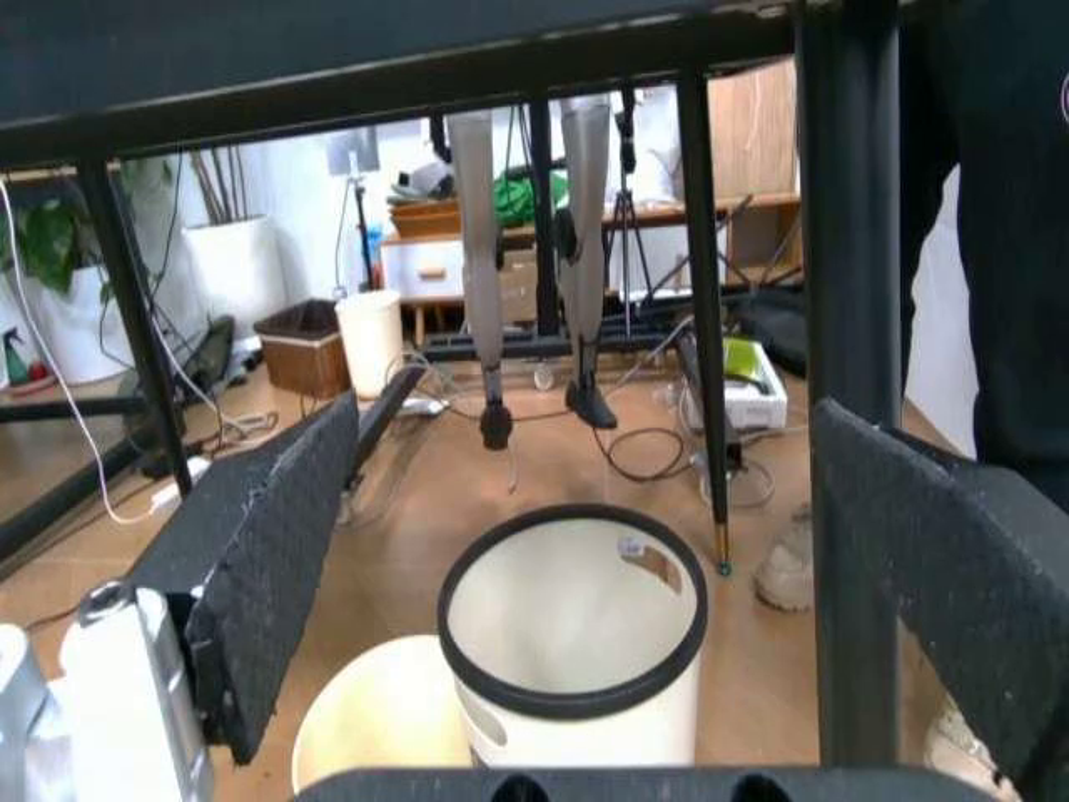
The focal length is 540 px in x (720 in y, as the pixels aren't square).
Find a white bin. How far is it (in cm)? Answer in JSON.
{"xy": [573, 610], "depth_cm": 58.6}
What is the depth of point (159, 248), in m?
2.811
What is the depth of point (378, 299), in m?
2.151
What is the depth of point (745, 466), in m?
1.514
